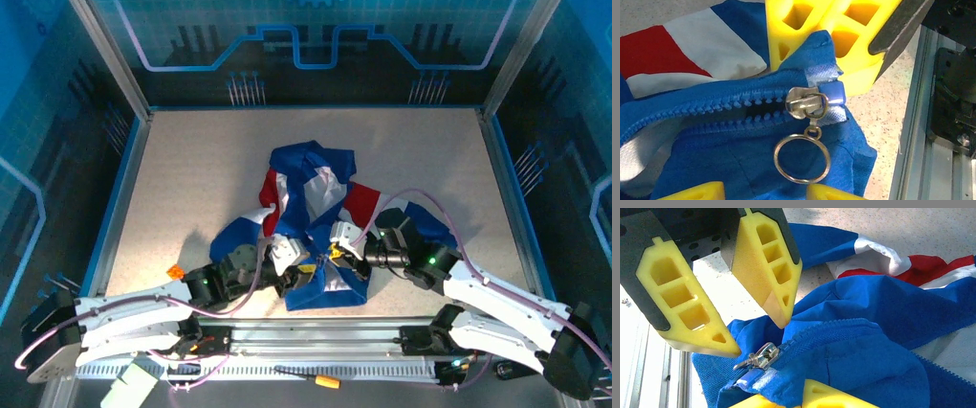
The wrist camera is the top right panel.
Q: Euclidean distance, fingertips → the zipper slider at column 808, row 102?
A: approximately 3.7 cm
